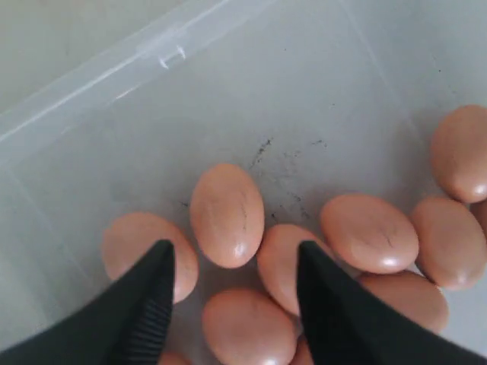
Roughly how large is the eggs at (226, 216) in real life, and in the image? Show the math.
True span ≈ 5.6 cm
Edges: (226, 164), (226, 268)
Span in the image = 268 - 164 = 104 px
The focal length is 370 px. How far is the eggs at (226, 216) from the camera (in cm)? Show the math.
Depth = focal length × true span / span in the image = 370 × 5.6 / 104 = 19.9 cm
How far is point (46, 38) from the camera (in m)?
0.224
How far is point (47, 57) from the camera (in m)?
0.224
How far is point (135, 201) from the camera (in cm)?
23.2
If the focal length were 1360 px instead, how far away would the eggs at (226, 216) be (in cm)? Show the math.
Depth = focal length × true span / span in the image = 1360 × 5.6 / 104 = 73.2 cm
